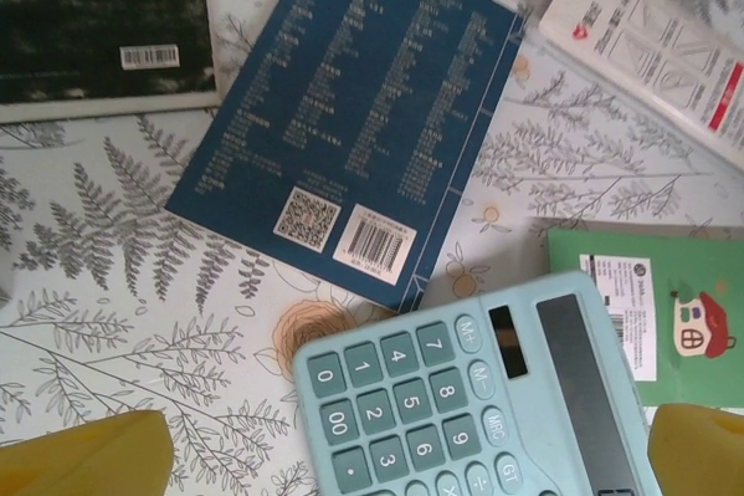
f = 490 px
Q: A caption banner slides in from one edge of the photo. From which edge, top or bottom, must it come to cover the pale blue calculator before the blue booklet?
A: bottom
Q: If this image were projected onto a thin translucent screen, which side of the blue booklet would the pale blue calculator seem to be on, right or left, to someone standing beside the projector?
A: right
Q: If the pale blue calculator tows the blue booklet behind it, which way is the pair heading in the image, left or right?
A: right
